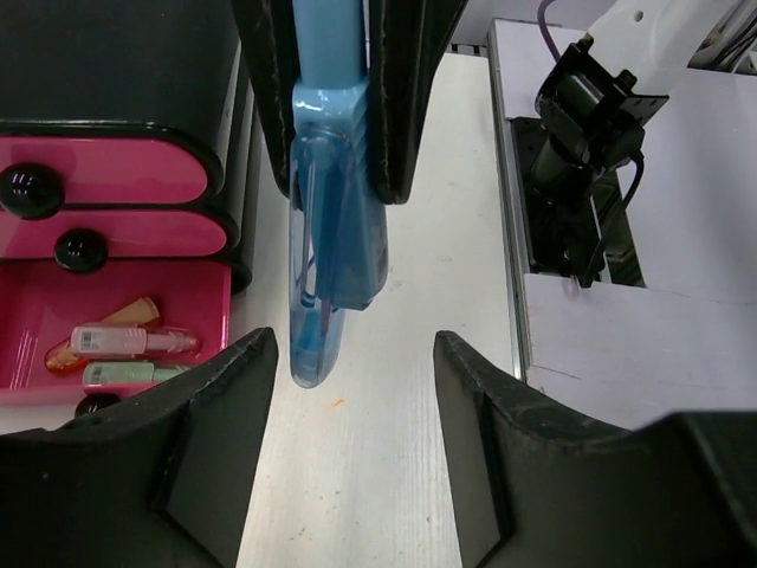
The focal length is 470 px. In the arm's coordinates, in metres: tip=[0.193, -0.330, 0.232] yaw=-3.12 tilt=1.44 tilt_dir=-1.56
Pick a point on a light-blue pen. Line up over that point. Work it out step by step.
Light-blue pen: at (337, 221)
Going straight down, the gripper lands at: (352, 340)
Error right in the picture ~ -0.005 m
Error up in the picture ~ -0.008 m (measured parallel to the ground, though from here the point appears above the landing spot)
Picture right, in the arm's axes = (cos(yaw), sin(yaw)) = (cos(-3.12), sin(-3.12)) = (-1.000, -0.022)
Picture up, in the arm's axes = (-sin(yaw), cos(yaw)) = (0.022, -1.000)
Move = error right * picture right + error up * picture up = -0.005 * (-1.000, -0.022) + (-0.008) * (0.022, -1.000) = (0.005, 0.008) m
New position = tip + move = (0.193, -0.330) + (0.005, 0.008) = (0.198, -0.322) m
Length of the move = sqrt(0.005**2 + 0.008**2) = 0.009 m
Already lined up (within 0.02 m)? 0.009 < 0.02, so yes
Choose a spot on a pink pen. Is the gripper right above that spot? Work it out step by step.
Pink pen: at (98, 340)
Going straight down, the gripper lands at: (352, 340)
Error right in the picture ~ -0.175 m
Error up in the picture ~ 0.075 m
Picture right, in the arm's axes = (cos(yaw), sin(yaw)) = (cos(-3.12), sin(-3.12)) = (-1.000, -0.022)
Picture up, in the arm's axes = (-sin(yaw), cos(yaw)) = (0.022, -1.000)
Move = error right * picture right + error up * picture up = -0.175 * (-1.000, -0.022) + 0.075 * (0.022, -1.000) = (0.177, -0.071) m
New position = tip + move = (0.193, -0.330) + (0.177, -0.071) = (0.370, -0.401) m
Length of the move = sqrt(0.177**2 + (-0.071)**2) = 0.191 m
Lined up (within 0.02 m)? 0.191 >= 0.02, so no
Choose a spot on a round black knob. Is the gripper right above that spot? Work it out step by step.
Round black knob: at (32, 195)
Going straight down, the gripper lands at: (352, 340)
Error right in the picture ~ -0.167 m
Error up in the picture ~ 0.102 m
Picture right, in the arm's axes = (cos(yaw), sin(yaw)) = (cos(-3.12), sin(-3.12)) = (-1.000, -0.022)
Picture up, in the arm's axes = (-sin(yaw), cos(yaw)) = (0.022, -1.000)
Move = error right * picture right + error up * picture up = -0.167 * (-1.000, -0.022) + 0.102 * (0.022, -1.000) = (0.169, -0.098) m
New position = tip + move = (0.193, -0.330) + (0.169, -0.098) = (0.362, -0.428) m
Length of the move = sqrt(0.169**2 + (-0.098)**2) = 0.195 m
Lined up (within 0.02 m)? 0.195 >= 0.02, so no
